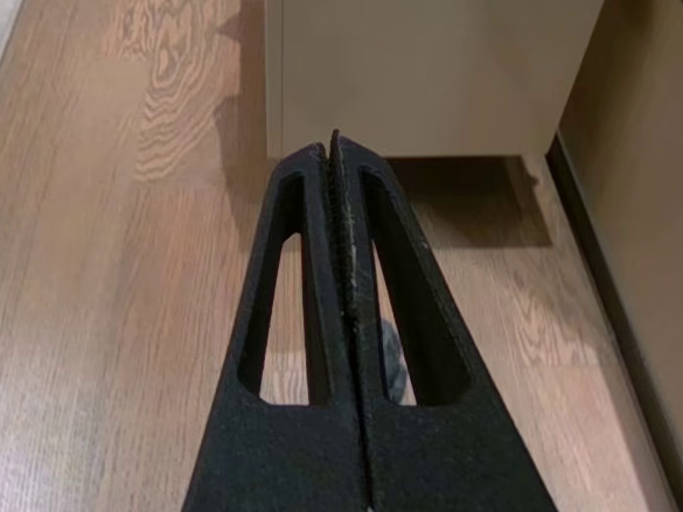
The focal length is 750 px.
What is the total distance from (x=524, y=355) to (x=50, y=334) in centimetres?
58.9

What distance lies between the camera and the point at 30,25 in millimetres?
1317

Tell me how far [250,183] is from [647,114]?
0.539 m

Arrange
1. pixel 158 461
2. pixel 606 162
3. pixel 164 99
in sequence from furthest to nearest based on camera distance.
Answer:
pixel 164 99
pixel 606 162
pixel 158 461

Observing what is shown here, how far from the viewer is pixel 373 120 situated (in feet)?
3.151

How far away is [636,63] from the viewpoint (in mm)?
886

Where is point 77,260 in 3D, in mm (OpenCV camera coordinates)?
(-358, 4, 1002)

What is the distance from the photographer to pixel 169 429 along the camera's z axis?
865mm

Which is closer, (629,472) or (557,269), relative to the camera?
(629,472)

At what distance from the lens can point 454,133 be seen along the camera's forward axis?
99.5 cm

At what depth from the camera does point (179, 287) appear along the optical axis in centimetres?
98.8

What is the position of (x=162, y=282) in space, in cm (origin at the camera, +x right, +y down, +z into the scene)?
(-23.7, 3.3, 99.1)

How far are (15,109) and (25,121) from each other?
0.036 m

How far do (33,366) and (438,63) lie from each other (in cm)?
61.0

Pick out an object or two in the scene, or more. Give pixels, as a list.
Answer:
- cloth (389,358)

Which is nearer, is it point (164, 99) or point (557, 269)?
point (557, 269)

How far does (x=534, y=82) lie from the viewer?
3.087 feet

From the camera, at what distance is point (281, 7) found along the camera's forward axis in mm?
811
